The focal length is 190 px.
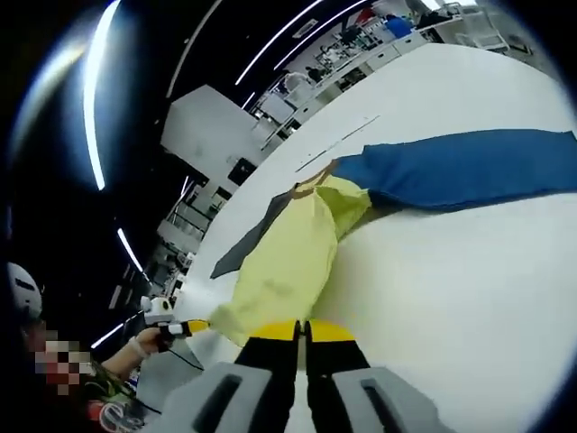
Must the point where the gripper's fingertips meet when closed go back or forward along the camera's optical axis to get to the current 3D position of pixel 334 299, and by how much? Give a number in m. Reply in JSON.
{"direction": "forward", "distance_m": 0.062}

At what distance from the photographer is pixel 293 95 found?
1.88 m

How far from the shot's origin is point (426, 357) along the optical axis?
0.289ft

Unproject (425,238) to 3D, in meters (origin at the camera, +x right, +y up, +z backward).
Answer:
(0.114, -0.008, -0.145)

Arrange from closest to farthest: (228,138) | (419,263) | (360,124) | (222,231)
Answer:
(419,263) → (360,124) → (222,231) → (228,138)

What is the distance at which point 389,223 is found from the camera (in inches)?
7.42

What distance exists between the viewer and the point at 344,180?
0.30 m

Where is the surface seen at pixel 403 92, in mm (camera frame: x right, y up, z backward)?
(253, 332, -317)

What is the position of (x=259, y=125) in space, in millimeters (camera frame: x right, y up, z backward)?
(-546, 1439, -2304)

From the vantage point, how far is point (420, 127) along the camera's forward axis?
21.9cm

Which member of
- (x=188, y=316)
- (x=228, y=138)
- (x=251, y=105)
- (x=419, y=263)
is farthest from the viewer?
(x=251, y=105)

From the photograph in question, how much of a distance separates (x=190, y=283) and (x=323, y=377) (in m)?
1.20

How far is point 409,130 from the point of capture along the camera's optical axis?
237 mm

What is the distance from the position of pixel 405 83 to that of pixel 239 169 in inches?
102.46

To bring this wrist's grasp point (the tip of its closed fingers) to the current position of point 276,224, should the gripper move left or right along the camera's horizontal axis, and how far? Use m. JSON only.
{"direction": "left", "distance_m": 0.060}

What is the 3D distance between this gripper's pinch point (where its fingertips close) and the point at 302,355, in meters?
0.08

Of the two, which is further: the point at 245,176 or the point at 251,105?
the point at 251,105

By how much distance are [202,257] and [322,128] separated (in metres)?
1.03

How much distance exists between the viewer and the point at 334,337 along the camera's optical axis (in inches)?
3.35

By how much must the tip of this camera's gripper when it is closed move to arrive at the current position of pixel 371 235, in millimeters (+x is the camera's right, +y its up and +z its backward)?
(70, 49, -72)

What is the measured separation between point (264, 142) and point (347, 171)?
252.9 cm

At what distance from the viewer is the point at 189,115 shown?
2.24m

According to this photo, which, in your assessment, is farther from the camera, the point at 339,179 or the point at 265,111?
the point at 265,111

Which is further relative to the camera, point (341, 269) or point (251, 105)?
point (251, 105)

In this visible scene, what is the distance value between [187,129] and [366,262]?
3.40 meters

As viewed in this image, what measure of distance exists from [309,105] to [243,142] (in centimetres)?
133.3

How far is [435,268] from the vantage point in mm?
124
